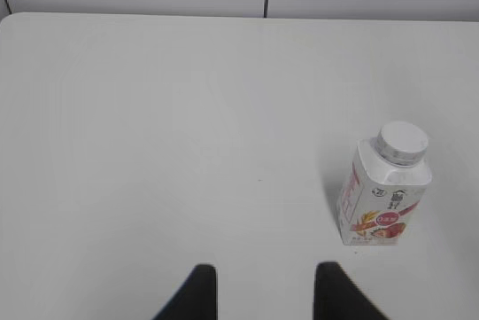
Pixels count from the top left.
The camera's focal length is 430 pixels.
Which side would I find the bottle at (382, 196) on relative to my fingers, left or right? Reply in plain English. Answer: Relative to the end effector, the bottle at (382, 196) falls on the right.
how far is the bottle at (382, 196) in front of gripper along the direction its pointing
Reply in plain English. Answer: In the pointing direction, the distance still to close between the jaws and the bottle at (382, 196) is 225 mm.
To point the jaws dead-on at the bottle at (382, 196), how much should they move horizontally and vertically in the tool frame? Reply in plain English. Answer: To line the gripper up with the bottle at (382, 196) in its own frame, it should move 97 mm to the right and 73 mm down.
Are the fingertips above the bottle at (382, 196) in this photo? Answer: No.
